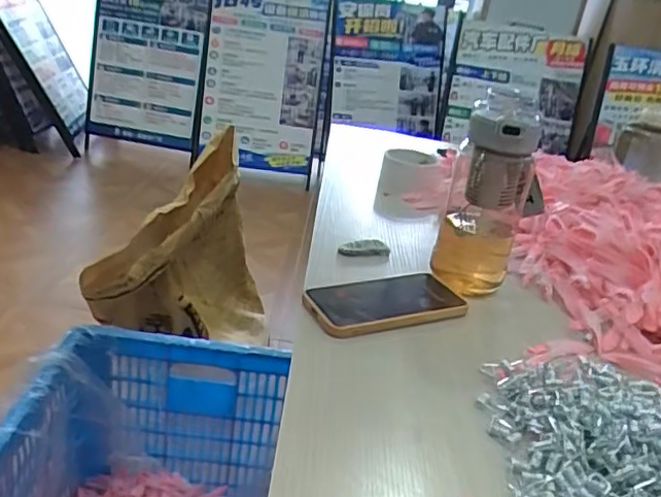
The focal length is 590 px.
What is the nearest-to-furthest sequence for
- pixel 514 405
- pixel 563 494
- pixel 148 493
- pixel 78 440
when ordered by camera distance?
pixel 563 494, pixel 514 405, pixel 78 440, pixel 148 493

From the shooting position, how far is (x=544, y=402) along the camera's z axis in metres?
0.452

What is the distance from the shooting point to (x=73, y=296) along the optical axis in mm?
1825

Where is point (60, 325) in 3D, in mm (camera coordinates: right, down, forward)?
(-776, 220, 1706)

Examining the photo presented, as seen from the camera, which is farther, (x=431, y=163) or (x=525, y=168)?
(x=431, y=163)

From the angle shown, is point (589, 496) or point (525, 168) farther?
point (525, 168)

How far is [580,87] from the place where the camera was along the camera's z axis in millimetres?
2602

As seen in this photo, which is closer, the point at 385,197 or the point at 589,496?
the point at 589,496

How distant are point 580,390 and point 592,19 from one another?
8.265ft

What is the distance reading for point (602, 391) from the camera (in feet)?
1.502

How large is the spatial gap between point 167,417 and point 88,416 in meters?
0.146

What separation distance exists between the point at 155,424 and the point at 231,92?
2019mm

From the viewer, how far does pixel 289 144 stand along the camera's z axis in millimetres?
2930

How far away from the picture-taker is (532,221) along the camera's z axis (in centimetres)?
78.0

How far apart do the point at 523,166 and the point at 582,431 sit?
271 mm

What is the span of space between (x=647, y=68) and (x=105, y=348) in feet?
7.313

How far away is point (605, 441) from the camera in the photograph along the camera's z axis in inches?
16.43

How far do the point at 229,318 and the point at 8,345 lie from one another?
0.664 metres

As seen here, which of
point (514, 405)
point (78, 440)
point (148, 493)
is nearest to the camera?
point (514, 405)

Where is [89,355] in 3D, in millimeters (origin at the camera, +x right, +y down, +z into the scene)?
(-421, 186, 1035)

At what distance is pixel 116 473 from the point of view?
3.662ft

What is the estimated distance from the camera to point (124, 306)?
4.223 feet

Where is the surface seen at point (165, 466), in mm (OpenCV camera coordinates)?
(-317, 418, 1141)
